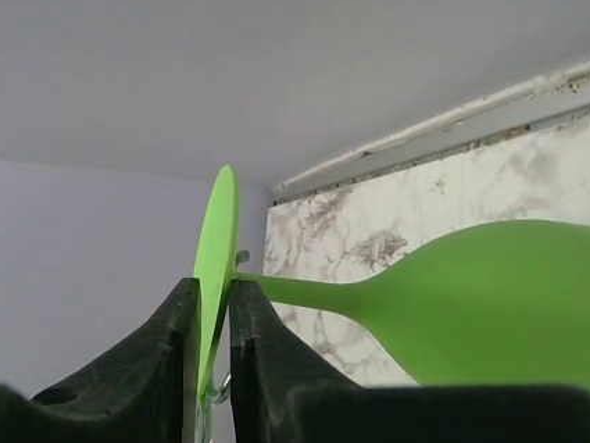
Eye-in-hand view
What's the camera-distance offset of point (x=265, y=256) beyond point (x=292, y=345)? Something like 81.8 cm.
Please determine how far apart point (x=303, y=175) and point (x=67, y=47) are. That's roughly 46.3 cm.
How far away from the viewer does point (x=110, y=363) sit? Around 8.5 cm.
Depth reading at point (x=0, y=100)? It's about 52.9 cm away.
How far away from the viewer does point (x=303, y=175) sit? About 81.6 cm.
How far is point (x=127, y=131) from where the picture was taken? The depth is 62.6 cm.
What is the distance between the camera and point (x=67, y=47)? Close to 39.5 cm.
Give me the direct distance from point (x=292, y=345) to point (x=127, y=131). I get 58.0 cm.
